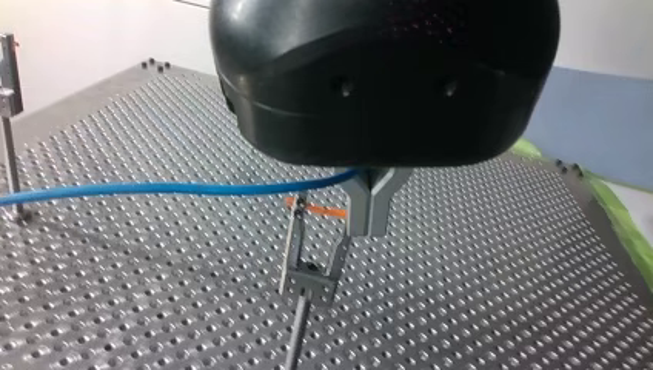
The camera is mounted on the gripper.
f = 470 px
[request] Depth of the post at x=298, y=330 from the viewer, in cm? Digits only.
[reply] 28.6
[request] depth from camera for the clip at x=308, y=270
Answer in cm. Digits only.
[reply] 25.9
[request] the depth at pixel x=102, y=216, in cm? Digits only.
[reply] 45.7
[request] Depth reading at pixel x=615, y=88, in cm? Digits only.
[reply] 116.1
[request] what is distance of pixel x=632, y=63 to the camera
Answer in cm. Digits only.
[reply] 123.6
